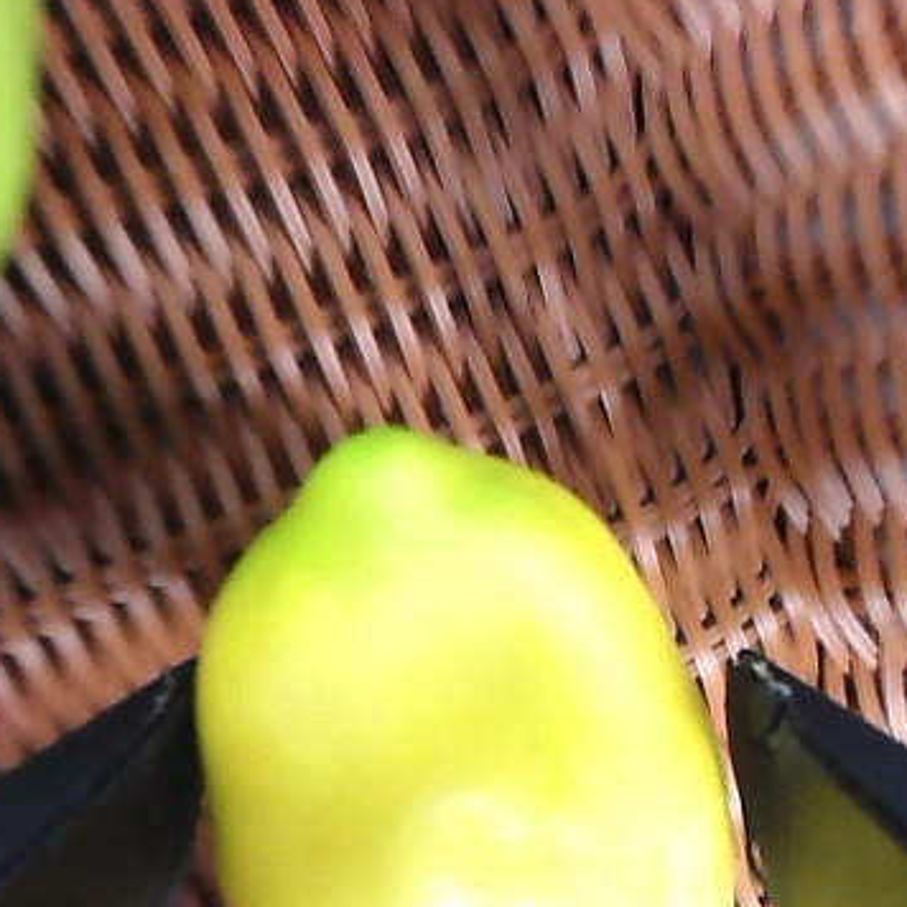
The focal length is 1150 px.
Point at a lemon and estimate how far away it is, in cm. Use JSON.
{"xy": [454, 768], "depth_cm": 10.7}
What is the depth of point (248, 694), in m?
0.11
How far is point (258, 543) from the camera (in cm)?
12.5
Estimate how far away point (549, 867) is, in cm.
10.7
